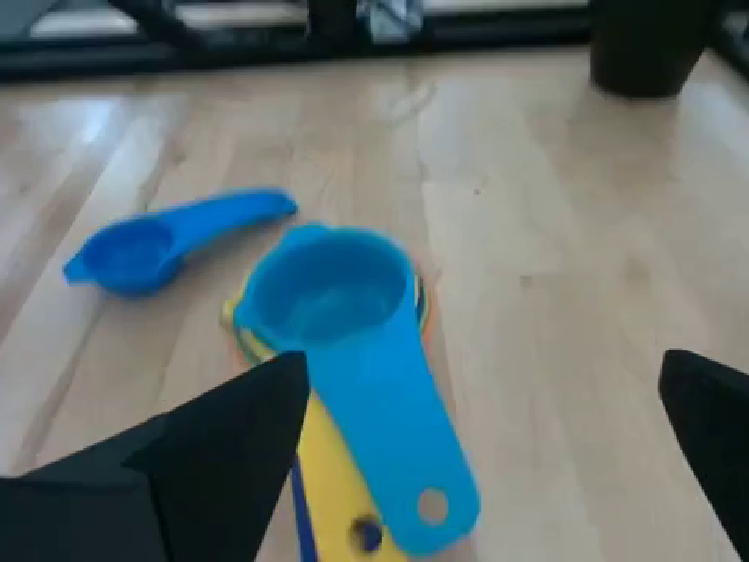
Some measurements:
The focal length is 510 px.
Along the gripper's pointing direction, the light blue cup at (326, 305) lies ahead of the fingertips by 10.2 cm.
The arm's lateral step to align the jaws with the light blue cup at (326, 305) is 5.6 cm left.
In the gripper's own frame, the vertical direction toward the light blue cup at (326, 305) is down.
